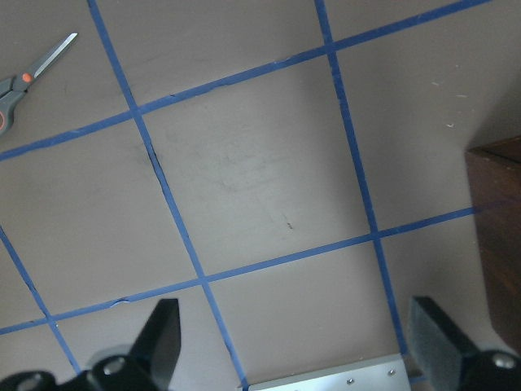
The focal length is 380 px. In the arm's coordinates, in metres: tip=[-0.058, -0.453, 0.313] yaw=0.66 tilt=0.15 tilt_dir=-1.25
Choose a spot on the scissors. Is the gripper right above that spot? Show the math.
Scissors: pixel (13, 87)
Where the gripper would land: (285, 180)
Gap right in the image ≈ -0.312 m
Gap up in the image ≈ 0.115 m
Image right, in the arm's axes = (cos(yaw), sin(yaw)) = (cos(0.66), sin(0.66)) = (0.790, 0.613)
Image up, in the arm's axes = (-sin(yaw), cos(yaw)) = (-0.613, 0.790)
Move = gap right × image right + gap up × image up = -0.312 × (0.790, 0.613) + 0.115 × (-0.613, 0.790) = (-0.317, -0.100) m
Target = tip + move = (-0.058, -0.453) + (-0.317, -0.100) = (-0.375, -0.553) m
Distance to move = √((-0.317)² + (-0.100)²) = 0.332 m
Lined up (within 0.02 m)? 0.332 ≥ 0.02, so no
